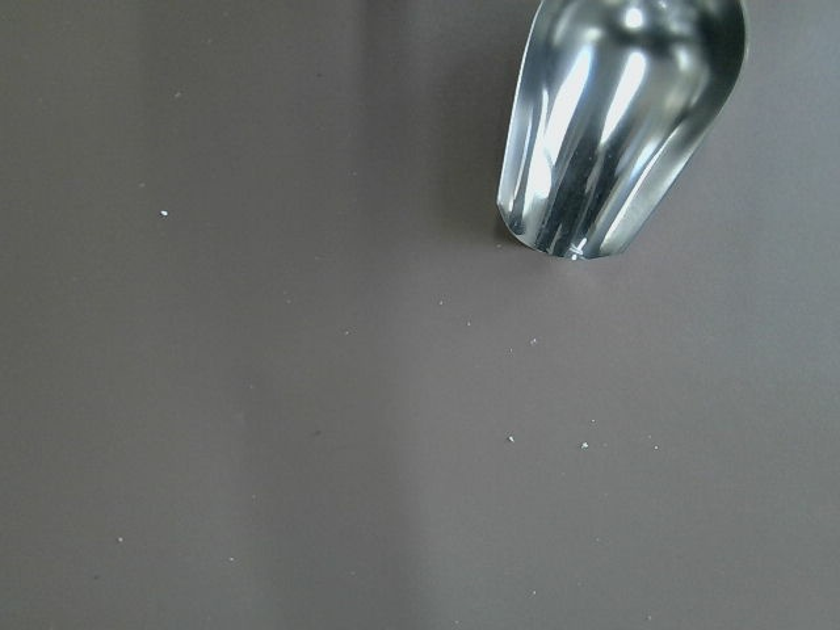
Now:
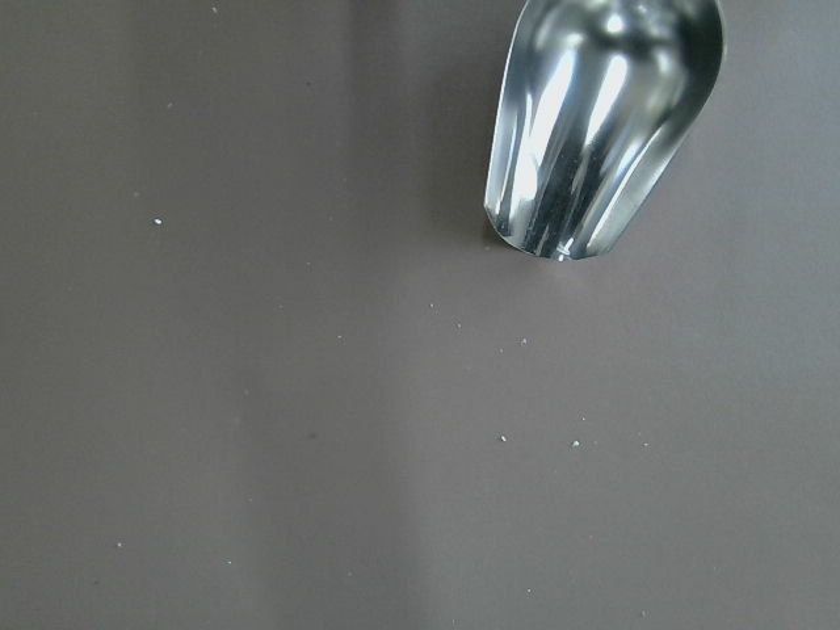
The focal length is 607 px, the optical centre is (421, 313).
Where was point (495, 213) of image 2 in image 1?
[508, 210]
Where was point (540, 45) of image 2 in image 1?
[557, 39]
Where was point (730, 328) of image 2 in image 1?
[743, 332]
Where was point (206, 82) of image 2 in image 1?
[215, 71]
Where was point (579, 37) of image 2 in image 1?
[597, 32]
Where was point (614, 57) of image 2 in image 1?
[633, 53]
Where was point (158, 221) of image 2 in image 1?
[164, 212]
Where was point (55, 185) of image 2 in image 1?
[60, 174]
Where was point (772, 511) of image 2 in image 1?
[781, 517]
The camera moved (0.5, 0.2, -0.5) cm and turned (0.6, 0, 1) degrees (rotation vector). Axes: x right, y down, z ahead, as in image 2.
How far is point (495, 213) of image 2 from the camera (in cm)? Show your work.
In image 1: (508, 210)
Lens distortion: small
With the camera's turn undone = (508, 210) rotated by (-0.6, 0, -1) degrees = (506, 215)
Parallax in x = 506 - 495 = 11 px
Pixels from centre = 506 - 421 = 85 px
Depth = (focal length × move right - pixels from centre × move ahead) / parallax = (607 × 0.5 - 85 × (-0.5)) / 11 = (303.5 - (-42.5)) / 11 = 346 / 11 = 31.5 cm
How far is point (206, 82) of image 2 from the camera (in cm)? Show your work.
In image 1: (215, 71)
Lens distortion: small
With the camera's turn undone = (215, 71) rotated by (-0.6, 0, -1) degrees = (212, 82)
Parallax in x = 212 - 206 = 6 px, too small to triangulate
Depth ≈ 33.0 cm
